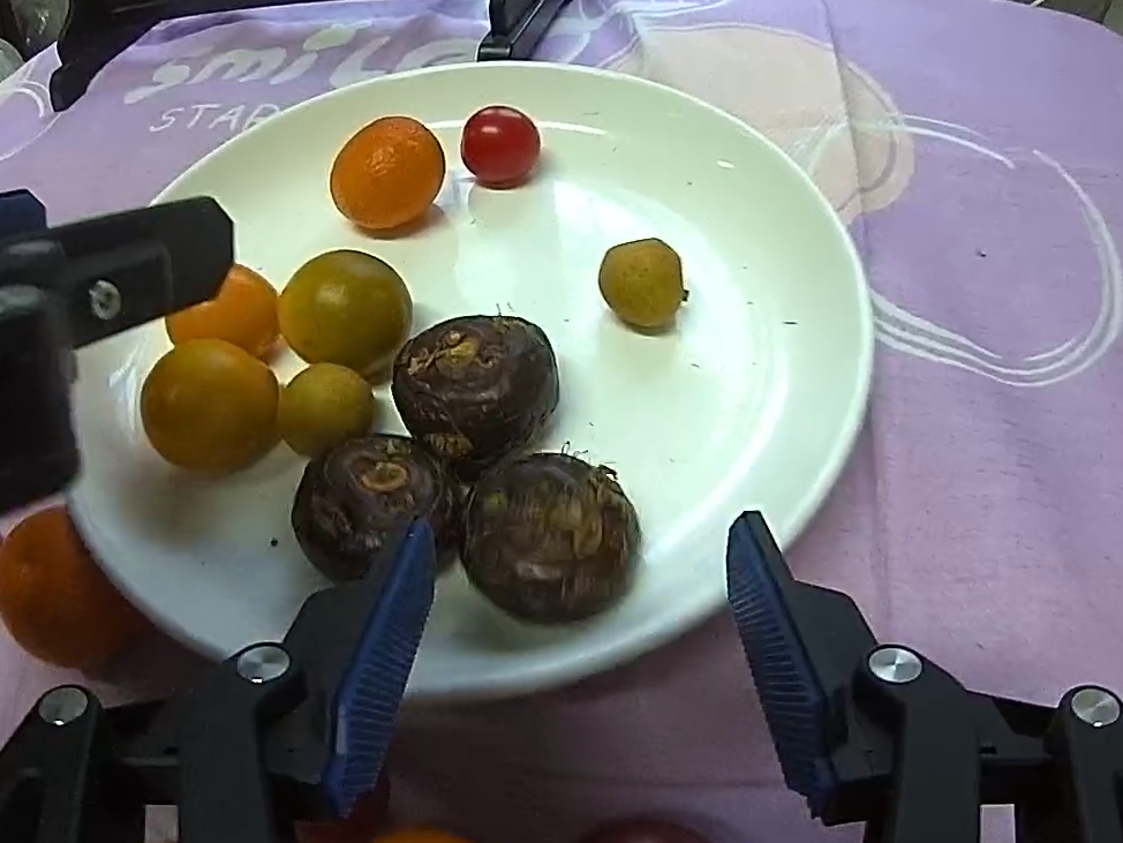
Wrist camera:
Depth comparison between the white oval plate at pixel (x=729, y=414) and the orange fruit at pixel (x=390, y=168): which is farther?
orange fruit
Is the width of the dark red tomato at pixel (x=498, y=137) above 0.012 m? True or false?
true
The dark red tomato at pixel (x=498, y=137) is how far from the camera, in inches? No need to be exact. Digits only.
10
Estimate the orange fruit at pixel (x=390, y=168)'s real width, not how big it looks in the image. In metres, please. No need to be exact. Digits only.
0.04
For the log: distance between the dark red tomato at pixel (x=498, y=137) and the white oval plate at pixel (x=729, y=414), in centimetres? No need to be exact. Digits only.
14
